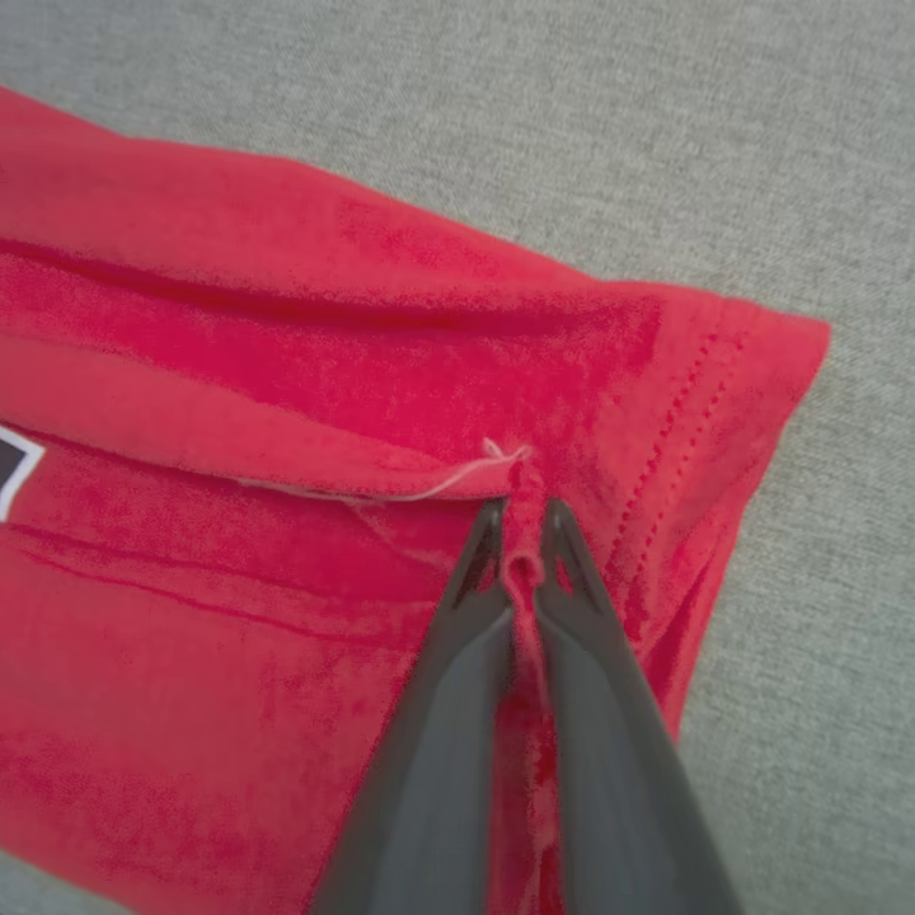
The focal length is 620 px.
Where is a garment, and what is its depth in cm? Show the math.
Location: (126, 389)
Edge pixels: (44, 867), (263, 157)
Size in the image = sqrt((263 - 44)**2 + (867 - 157)**2) = 743 px
Physical size ~ 14.9 cm
Distance = focal length * physical size / size in the image = 620 * 14.9 / 743 = 12.4 cm
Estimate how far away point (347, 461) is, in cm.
11.9
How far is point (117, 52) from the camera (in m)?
0.15
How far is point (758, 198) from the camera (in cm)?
13.4
